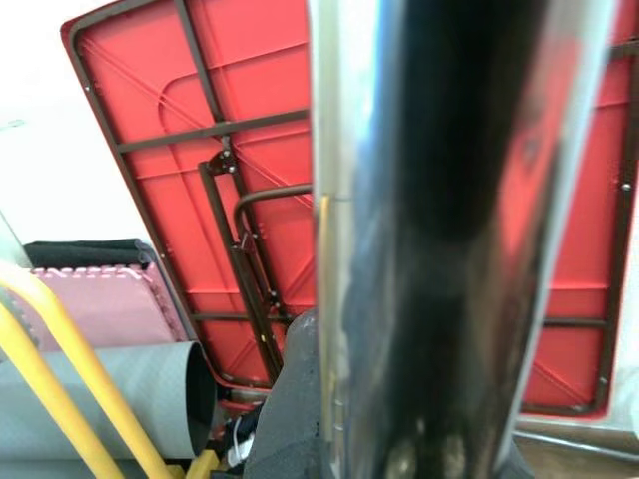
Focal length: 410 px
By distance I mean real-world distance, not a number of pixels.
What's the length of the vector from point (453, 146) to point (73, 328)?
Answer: 82.6 centimetres
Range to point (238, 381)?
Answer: 101.3 centimetres
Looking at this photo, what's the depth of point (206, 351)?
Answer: 100.1 centimetres
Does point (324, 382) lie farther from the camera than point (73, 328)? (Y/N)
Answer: N
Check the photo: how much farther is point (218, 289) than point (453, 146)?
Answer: 83.1 centimetres
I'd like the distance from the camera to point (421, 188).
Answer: 7.0 centimetres
